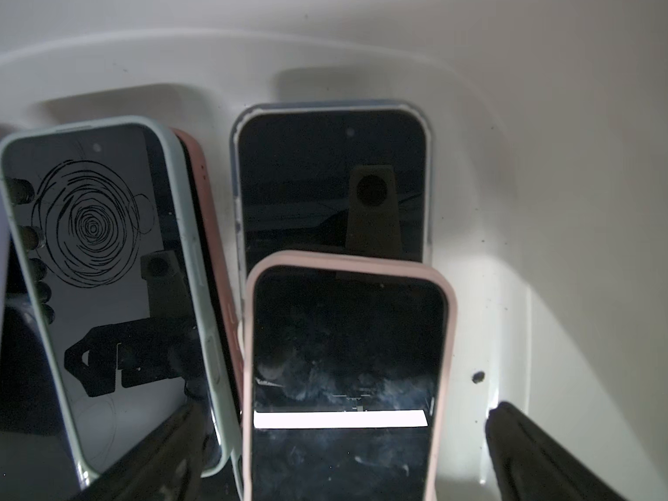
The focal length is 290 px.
In the left-right direction, the pink-cased phone is displaced from the claw by 0.2 centimetres left.
The pink-cased phone lies ahead of the gripper tips, along the gripper axis, by 1.5 centimetres.
